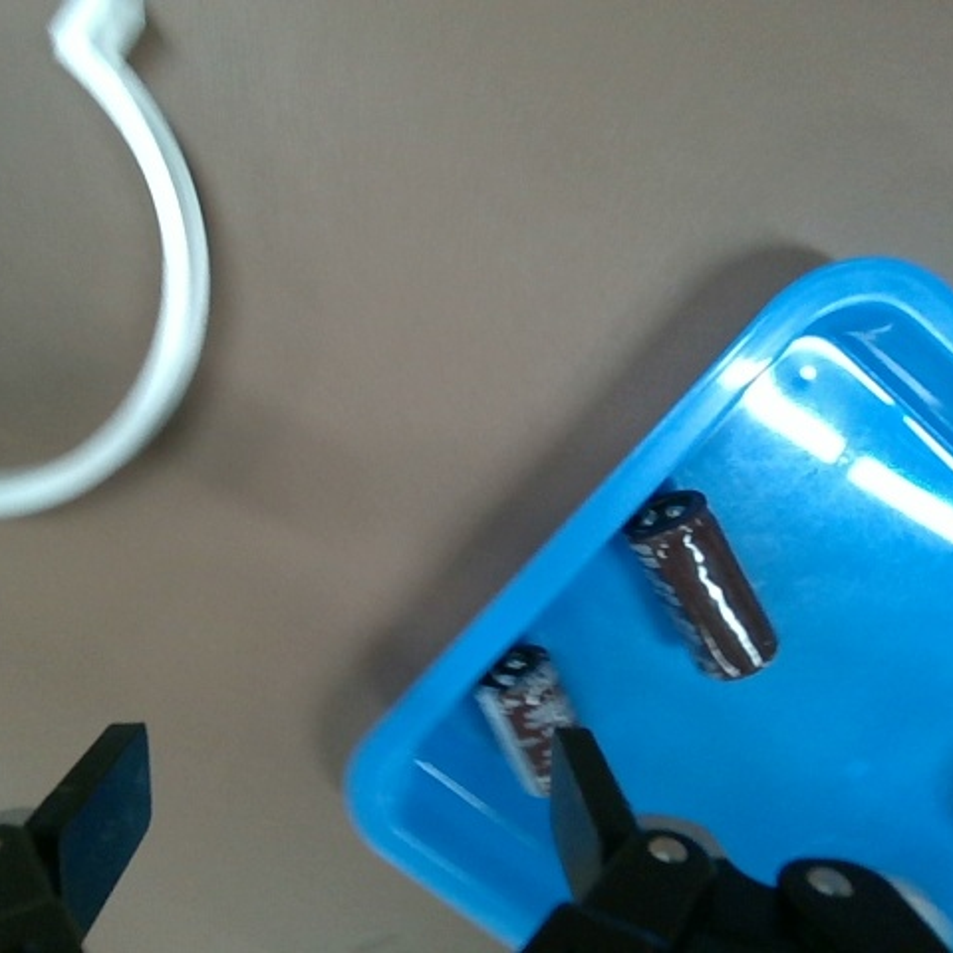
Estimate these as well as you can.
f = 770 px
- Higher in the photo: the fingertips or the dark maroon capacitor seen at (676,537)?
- The dark maroon capacitor seen at (676,537)
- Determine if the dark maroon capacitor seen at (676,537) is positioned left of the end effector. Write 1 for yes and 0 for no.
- 0
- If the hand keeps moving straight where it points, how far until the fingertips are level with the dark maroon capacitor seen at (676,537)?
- Approx. 3.6 inches
